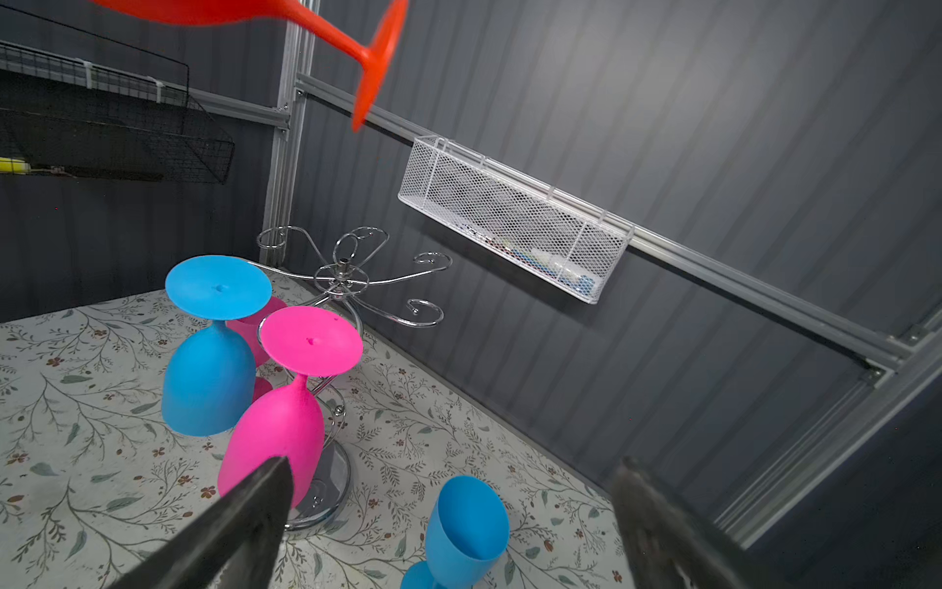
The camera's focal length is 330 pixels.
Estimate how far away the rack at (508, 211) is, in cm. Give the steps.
Real size: about 37.9 cm
Edge pixels: (408, 162), (614, 266)
Apparent size = sqrt((614 - 408)^2 + (266 - 162)^2) = 231 px
Depth = focal length * real size / apparent size = 330 * 37.9 / 231 = 54.1 cm
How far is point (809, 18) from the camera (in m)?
0.43
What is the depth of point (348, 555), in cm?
42.9
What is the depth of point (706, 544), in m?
0.06
